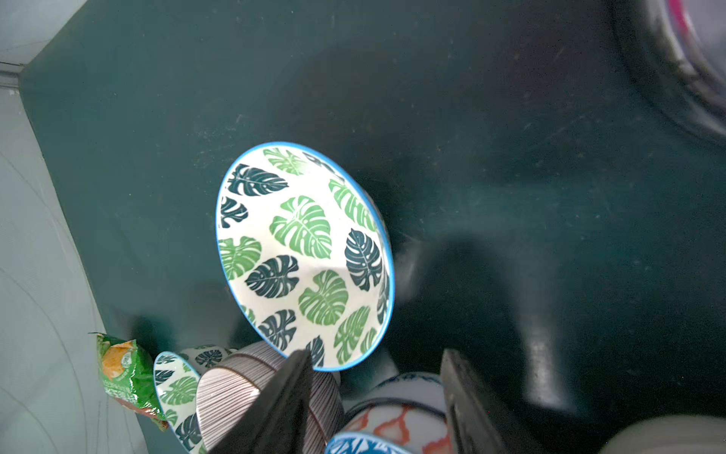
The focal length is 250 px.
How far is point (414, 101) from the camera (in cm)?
14.7
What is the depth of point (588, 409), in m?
0.14
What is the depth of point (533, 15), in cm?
11.7
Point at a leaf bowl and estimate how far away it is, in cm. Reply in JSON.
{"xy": [303, 244], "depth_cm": 18.8}
